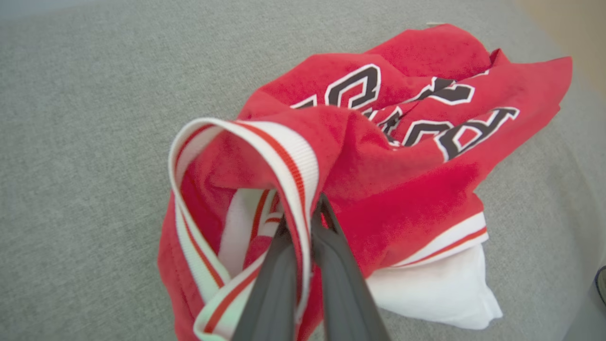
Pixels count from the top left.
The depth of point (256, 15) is 8 inches.
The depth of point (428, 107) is 6 inches.
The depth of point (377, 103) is 6 inches.
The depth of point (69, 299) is 4 inches.
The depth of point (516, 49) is 12 inches.
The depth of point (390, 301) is 5 inches.
